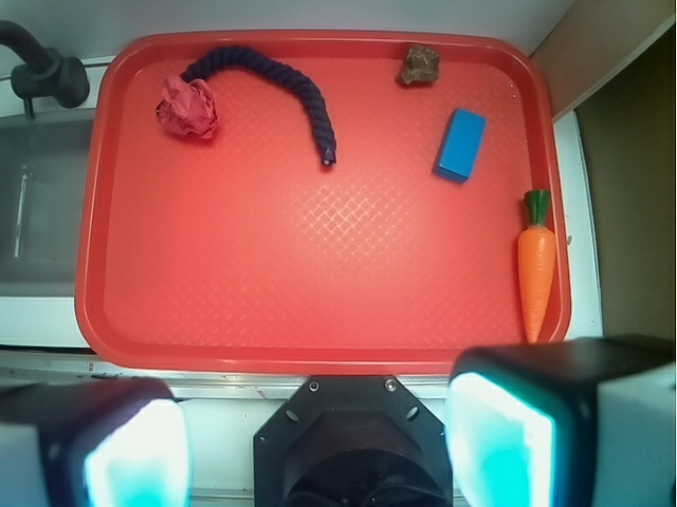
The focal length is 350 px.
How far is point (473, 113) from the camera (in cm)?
32.7
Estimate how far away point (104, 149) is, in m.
0.312
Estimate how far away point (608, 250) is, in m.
0.304
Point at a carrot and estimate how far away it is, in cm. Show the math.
Location: (536, 264)
Endpoints: (517, 265), (554, 265)
Apparent size = 554 − 517 = 37 px
Real size ≈ 3.0 cm
Depth = focal length × real size ÷ apparent size = 350 × 3.0 ÷ 37 = 28.4 cm
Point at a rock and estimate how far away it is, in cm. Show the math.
Location: (420, 64)
Endpoints: (418, 44), (418, 85)
Apparent size = 85 − 44 = 41 px
Real size ≈ 3.6 cm
Depth = focal length × real size ÷ apparent size = 350 × 3.6 ÷ 41 = 30.7 cm
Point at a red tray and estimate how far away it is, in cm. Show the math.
Location: (317, 264)
Endpoints: (85, 202), (561, 202)
Apparent size = 561 − 85 = 476 px
Real size ≈ 42.7 cm
Depth = focal length × real size ÷ apparent size = 350 × 42.7 ÷ 476 = 31.4 cm
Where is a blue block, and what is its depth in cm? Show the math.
Location: (461, 144)
Endpoints: (450, 179), (470, 112)
Apparent size = √((470 − 450)² + (179 − 112)²) = 70 px
Real size ≈ 6.6 cm
Depth = focal length × real size ÷ apparent size = 350 × 6.6 ÷ 70 = 33.0 cm
